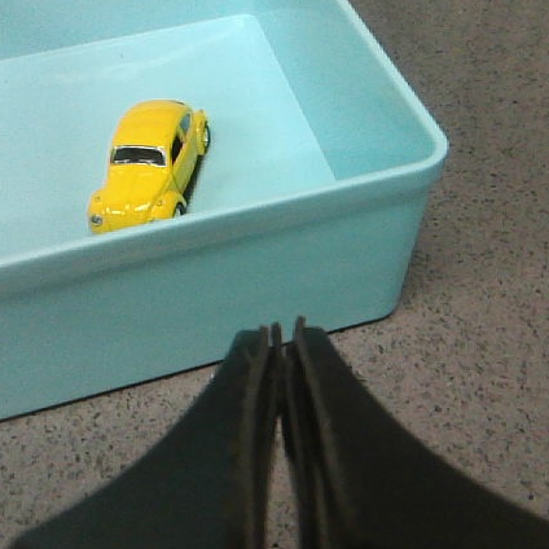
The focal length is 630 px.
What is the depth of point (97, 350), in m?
0.251
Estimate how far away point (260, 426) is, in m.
0.093
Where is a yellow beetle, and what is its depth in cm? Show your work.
Position in the image: (162, 136)
Endpoints: (109, 157), (186, 185)
Span in pixels = √((186 − 109)² + (185 − 157)²) = 82 px
True span ≈ 4.3 cm
Distance = focal length × true span / span in pixels = 630 × 4.3 / 82 = 33.0 cm
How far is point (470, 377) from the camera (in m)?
0.276
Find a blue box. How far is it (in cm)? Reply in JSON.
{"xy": [9, 52], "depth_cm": 47.3}
